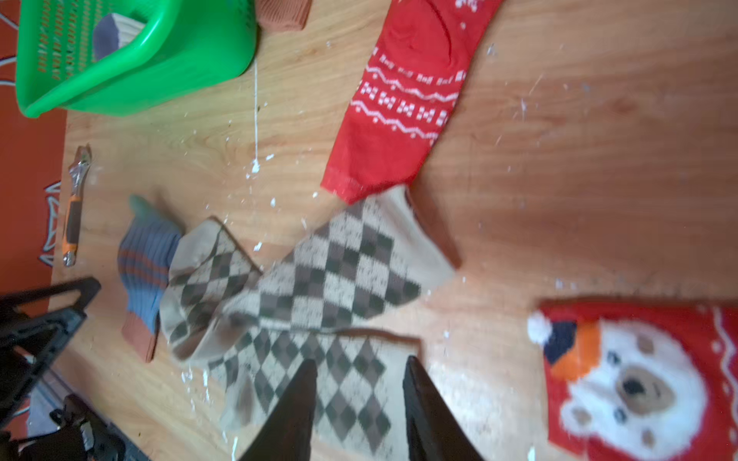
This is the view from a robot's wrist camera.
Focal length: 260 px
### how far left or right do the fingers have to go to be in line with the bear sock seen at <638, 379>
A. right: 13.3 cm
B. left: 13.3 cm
A

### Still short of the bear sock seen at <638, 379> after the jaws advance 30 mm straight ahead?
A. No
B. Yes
A

